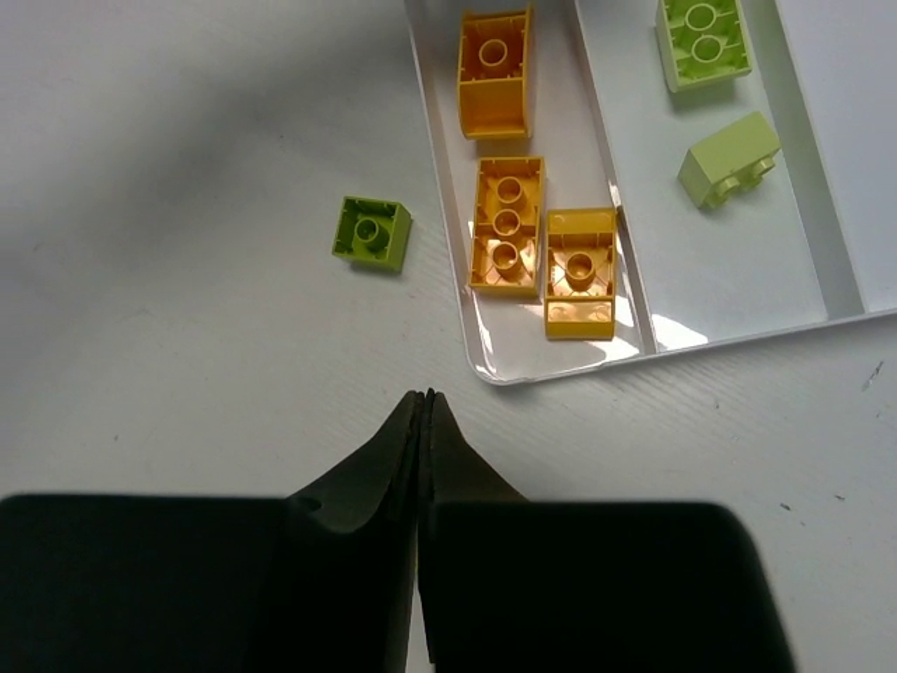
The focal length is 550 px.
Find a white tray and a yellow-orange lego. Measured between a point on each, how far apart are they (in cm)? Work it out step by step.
White tray: at (758, 267), depth ≈ 25.2 cm
Yellow-orange lego: at (580, 272), depth ≈ 26.3 cm
Difference in the image plane ≈ 8.0 cm
Depth difference = 26.3 - 25.2 = 1.1 cm
Straight-line distance = sqrt(difference in the image plane^2 + depth difference^2) = sqrt(8.0^2 + 1.1^2) = 8.1 cm
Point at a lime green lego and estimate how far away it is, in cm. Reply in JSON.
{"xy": [730, 161], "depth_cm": 23.1}
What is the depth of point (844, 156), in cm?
24.8
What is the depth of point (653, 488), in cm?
25.5
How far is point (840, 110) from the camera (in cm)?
25.0
